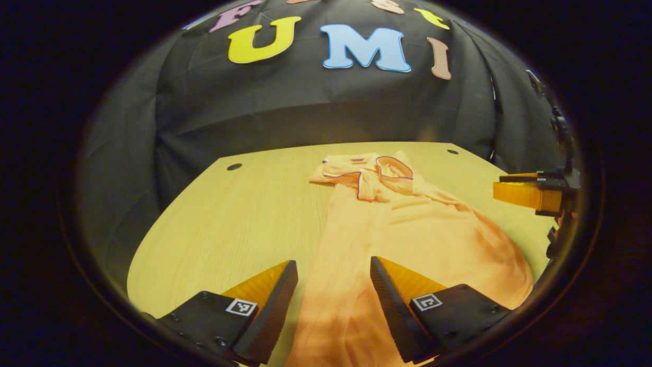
Input: The point at (396, 103) — depth (centimetres)? Round it.
Output: ~60 centimetres
Input: How far does the point at (208, 148) lie from the point of view of this shot (centimetres)? Round it.
Output: ~65 centimetres
Input: Could you tell me how far apart the pale wood-grain desk at (230, 222) and the point at (266, 109) really are (centimetres)? Round it.
Output: ~53 centimetres
